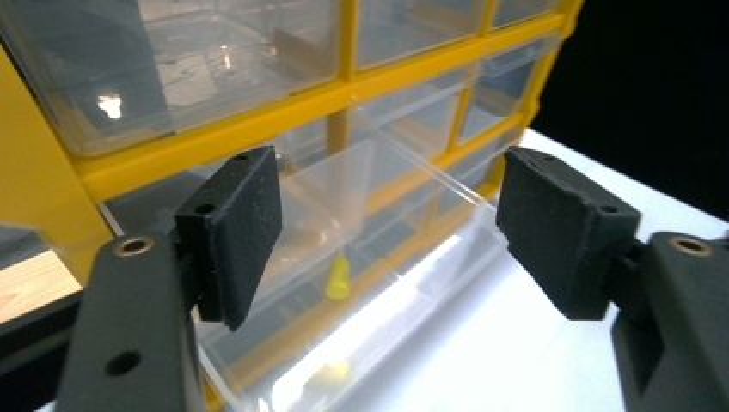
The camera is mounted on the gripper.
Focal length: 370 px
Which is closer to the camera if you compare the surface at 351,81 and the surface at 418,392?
The surface at 351,81.
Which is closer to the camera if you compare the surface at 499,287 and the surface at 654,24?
The surface at 499,287.
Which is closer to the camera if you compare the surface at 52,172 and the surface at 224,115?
The surface at 52,172.
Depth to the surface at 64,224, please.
119 millimetres.
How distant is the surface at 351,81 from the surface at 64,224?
130 millimetres.
